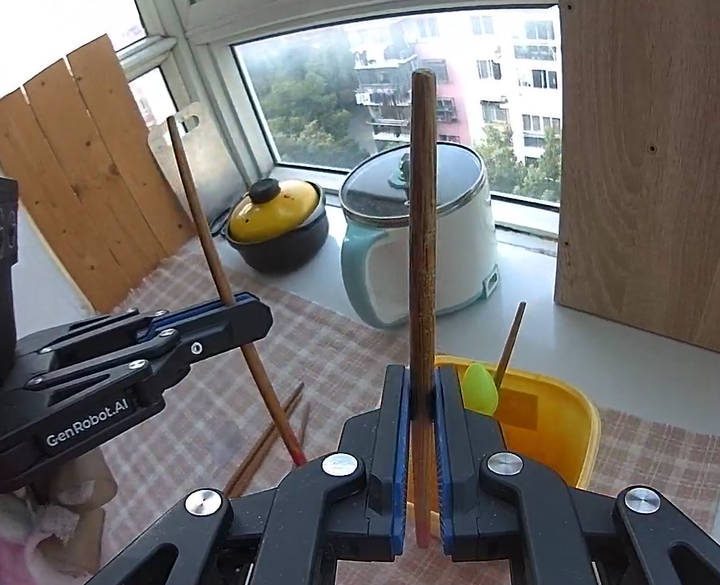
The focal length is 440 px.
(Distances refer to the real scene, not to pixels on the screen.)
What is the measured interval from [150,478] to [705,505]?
58.2cm

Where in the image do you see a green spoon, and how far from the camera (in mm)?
(479, 388), 277 mm

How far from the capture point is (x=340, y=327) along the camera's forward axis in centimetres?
55.5

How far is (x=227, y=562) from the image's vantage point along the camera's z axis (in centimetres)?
6.8

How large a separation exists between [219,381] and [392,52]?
506mm

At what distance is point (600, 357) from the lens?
41.2 cm

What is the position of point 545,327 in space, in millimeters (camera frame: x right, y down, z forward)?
(206, 41, 464)

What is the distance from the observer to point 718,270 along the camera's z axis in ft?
1.034

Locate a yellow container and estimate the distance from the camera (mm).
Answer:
(564, 422), 277 mm

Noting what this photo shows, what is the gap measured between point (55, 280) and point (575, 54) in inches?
32.99

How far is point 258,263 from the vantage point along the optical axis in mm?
665

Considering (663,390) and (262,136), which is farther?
(262,136)

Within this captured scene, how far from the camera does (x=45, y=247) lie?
0.631 metres

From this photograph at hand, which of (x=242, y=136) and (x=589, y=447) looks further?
(x=242, y=136)

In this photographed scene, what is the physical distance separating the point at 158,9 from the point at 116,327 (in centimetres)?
76.4

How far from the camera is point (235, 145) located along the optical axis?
0.855m

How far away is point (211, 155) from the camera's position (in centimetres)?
82.7

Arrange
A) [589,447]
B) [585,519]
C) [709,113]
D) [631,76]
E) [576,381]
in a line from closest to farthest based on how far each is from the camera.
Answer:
[585,519] → [589,447] → [709,113] → [631,76] → [576,381]

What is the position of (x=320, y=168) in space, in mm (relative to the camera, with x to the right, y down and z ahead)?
(-81, -244, 850)
